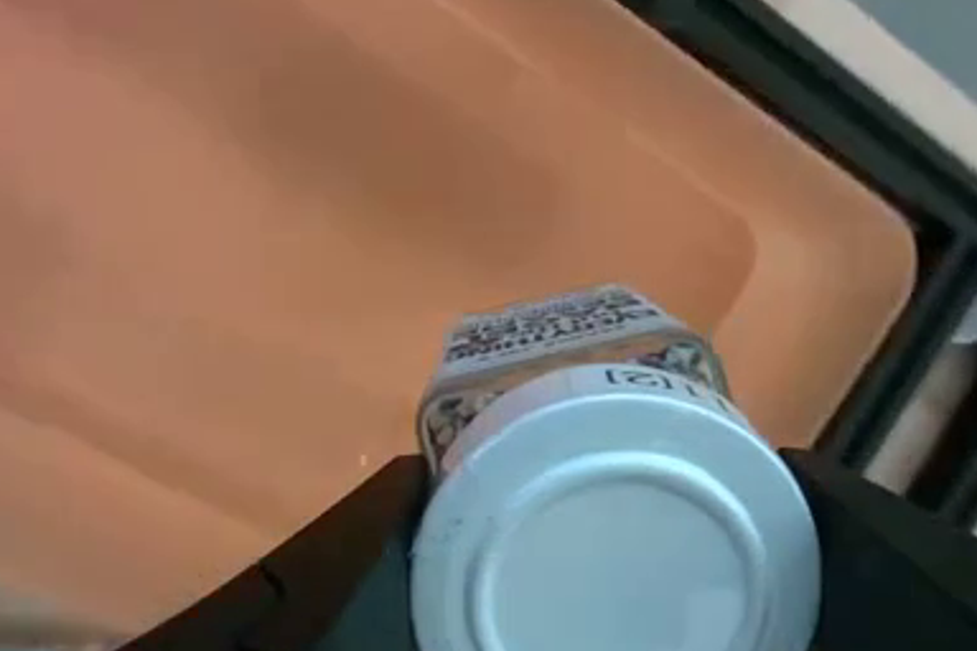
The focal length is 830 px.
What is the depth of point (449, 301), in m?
0.265
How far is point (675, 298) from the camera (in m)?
0.281
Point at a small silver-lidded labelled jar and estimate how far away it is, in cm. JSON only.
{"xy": [606, 553], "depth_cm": 8.7}
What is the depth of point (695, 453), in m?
0.086
